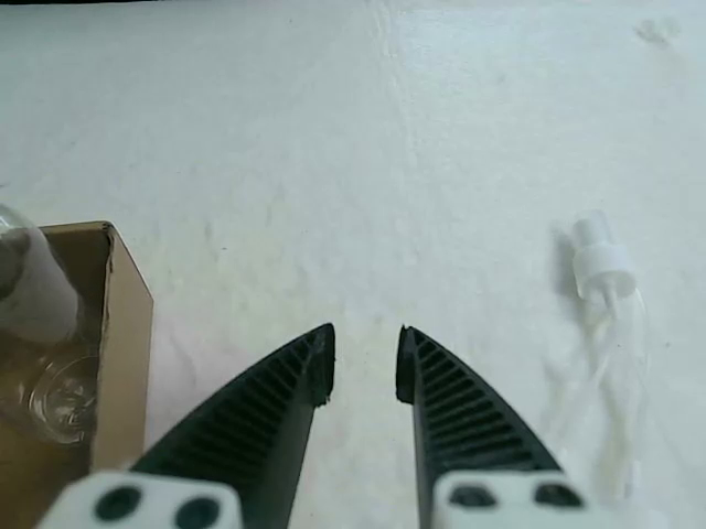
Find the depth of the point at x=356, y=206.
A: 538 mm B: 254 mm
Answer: B
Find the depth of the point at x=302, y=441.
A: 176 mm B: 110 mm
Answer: B
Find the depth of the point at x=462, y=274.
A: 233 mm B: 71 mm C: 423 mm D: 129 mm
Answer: A
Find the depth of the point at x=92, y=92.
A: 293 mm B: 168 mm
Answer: A
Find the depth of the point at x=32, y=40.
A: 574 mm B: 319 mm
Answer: B
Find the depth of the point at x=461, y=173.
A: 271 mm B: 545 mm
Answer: A
